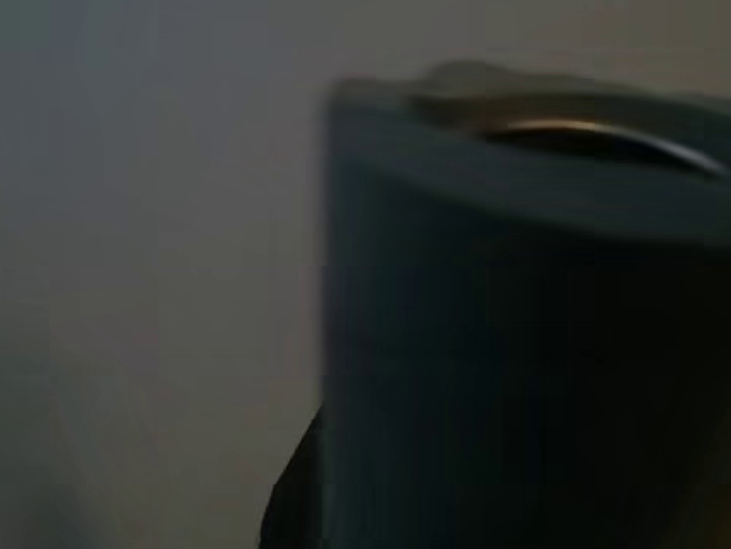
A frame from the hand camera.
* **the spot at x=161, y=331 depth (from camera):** 43.3 centimetres
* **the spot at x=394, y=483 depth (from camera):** 9.3 centimetres
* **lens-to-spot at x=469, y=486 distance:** 9.7 centimetres
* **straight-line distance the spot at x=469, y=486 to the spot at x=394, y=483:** 1.1 centimetres
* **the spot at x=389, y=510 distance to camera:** 8.8 centimetres
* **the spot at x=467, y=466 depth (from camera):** 10.1 centimetres
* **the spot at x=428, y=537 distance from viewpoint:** 8.6 centimetres
